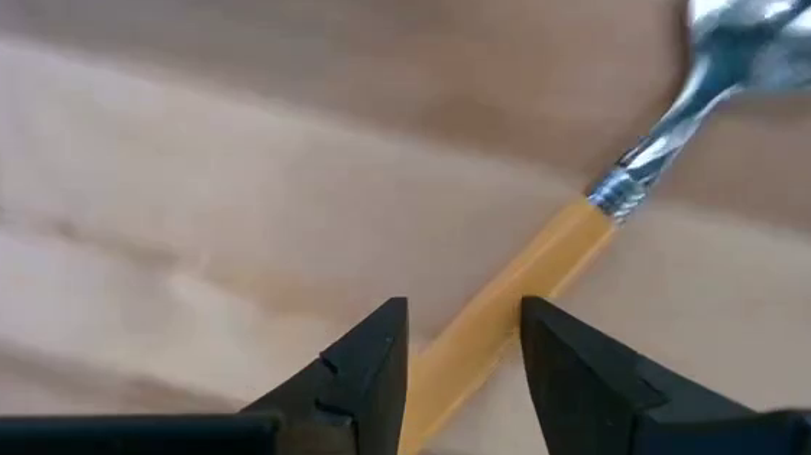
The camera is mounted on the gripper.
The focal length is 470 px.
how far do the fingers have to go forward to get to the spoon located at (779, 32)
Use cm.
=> Looking down the gripper's axis, the fingertips are behind the spoon located at (779, 32) by 0.9 cm.
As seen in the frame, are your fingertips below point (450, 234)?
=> Yes.
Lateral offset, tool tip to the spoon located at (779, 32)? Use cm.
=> The TCP must translate sideways to align with the spoon located at (779, 32), by 6.2 cm right.
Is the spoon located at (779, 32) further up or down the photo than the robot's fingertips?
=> The spoon located at (779, 32) is further up in the photo.
